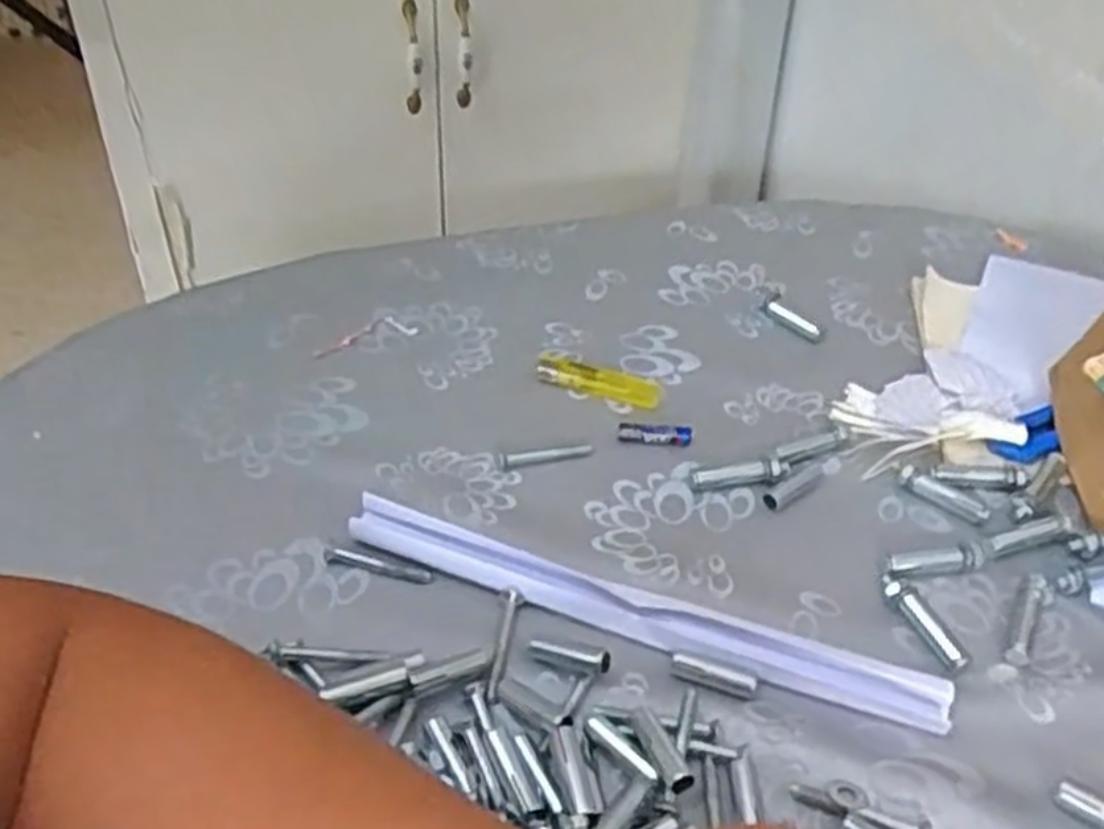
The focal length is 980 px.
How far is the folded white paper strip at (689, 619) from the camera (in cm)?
47.1
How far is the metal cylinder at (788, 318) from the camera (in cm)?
65.5
